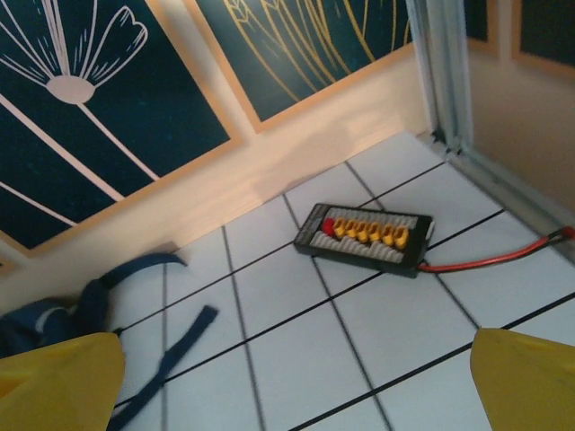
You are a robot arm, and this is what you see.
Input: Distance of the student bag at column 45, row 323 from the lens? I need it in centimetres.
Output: 42.9 centimetres
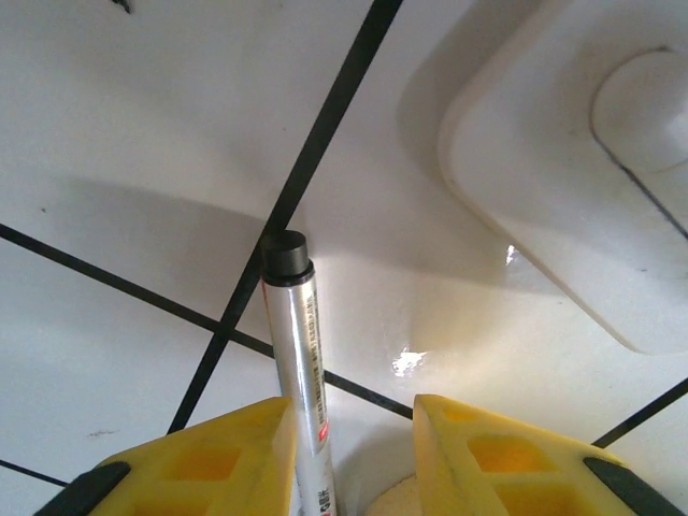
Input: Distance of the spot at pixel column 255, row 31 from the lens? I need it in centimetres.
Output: 6.8 centimetres
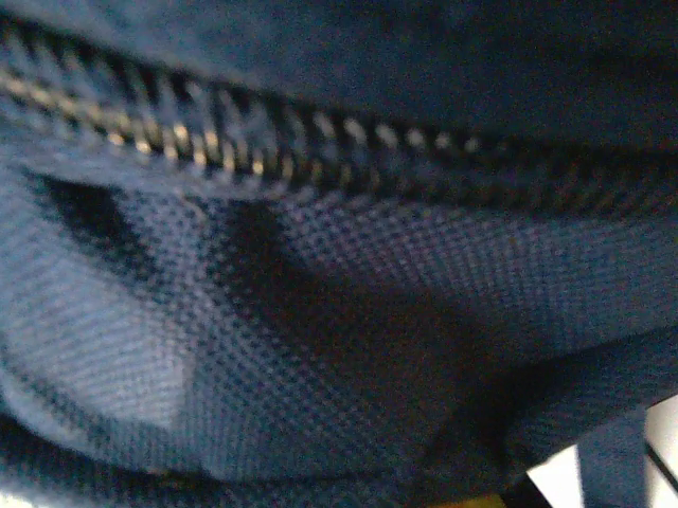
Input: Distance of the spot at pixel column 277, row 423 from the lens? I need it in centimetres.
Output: 6.5 centimetres
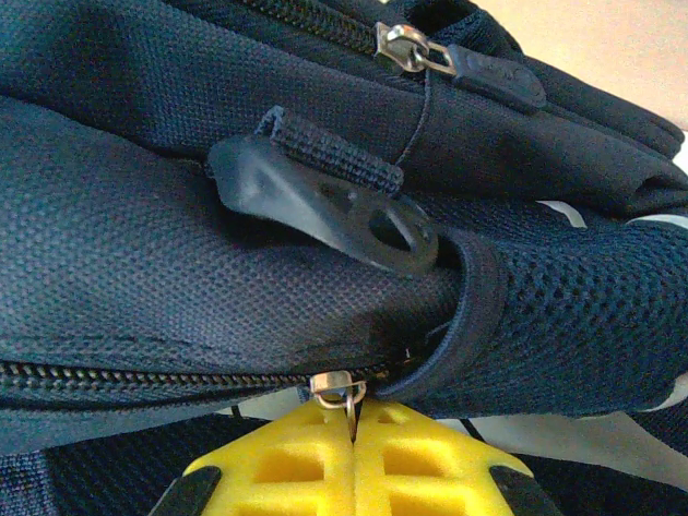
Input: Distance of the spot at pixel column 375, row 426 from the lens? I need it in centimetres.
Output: 7.5 centimetres
